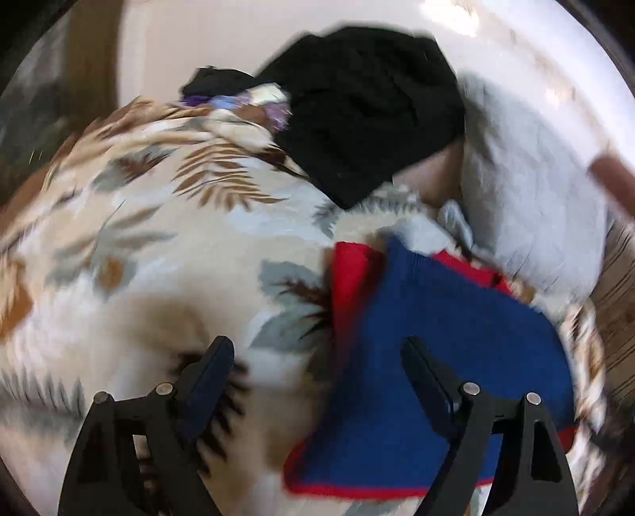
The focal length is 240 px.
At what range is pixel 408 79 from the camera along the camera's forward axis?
1.198 ft

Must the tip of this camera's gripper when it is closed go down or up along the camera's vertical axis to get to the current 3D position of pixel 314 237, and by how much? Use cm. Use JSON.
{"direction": "up", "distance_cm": 7.2}

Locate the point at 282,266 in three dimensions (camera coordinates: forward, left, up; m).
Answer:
(0.220, 0.031, 0.006)

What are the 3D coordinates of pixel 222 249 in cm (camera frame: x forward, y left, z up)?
(21.1, 8.6, 2.1)

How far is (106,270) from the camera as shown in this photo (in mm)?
161

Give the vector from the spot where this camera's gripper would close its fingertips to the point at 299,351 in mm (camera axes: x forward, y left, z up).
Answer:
(42, 13, -23)

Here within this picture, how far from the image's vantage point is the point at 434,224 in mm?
356

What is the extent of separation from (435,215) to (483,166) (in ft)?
0.441

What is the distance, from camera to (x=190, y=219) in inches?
8.90

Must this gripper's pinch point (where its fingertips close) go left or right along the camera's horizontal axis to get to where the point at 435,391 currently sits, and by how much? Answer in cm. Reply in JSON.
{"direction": "right", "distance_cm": 4.3}

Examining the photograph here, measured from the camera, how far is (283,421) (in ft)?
0.452

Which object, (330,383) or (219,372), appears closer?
(219,372)

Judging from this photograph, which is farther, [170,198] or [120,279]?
[170,198]

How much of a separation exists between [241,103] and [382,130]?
0.288m

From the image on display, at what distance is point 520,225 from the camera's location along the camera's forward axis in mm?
304

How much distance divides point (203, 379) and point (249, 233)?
0.583 feet

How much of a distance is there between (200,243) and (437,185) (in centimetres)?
44.5

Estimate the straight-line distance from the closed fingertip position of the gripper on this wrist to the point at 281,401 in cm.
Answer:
5.8

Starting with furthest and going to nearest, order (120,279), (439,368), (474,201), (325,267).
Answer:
(474,201) > (325,267) > (120,279) > (439,368)

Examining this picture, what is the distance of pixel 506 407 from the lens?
0.184ft

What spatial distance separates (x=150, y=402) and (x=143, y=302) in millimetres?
122

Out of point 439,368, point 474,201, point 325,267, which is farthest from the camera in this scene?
point 474,201

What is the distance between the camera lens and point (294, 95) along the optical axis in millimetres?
432

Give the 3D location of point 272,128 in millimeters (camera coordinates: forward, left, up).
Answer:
(361, 76, 247)

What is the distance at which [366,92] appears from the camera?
0.339 meters

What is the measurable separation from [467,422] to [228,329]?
0.156 meters

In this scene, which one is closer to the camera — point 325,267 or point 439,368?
point 439,368
